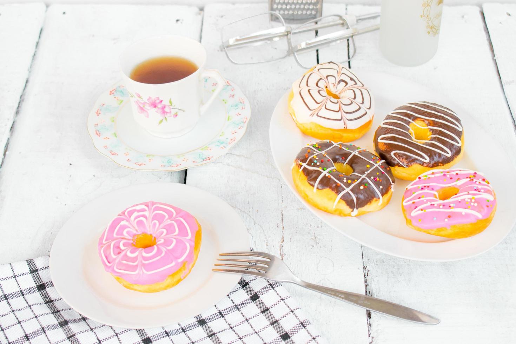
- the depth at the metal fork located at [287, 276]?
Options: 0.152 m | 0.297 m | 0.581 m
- 0.581 m
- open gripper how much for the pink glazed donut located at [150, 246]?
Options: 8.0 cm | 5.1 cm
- 8.0 cm
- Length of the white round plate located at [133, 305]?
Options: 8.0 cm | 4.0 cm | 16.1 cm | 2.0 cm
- 16.1 cm
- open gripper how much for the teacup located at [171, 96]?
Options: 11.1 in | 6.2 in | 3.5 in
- 3.5 in
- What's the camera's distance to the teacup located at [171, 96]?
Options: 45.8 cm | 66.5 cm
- 66.5 cm
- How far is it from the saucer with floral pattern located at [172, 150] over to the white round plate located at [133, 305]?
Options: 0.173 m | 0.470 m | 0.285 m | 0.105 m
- 0.173 m
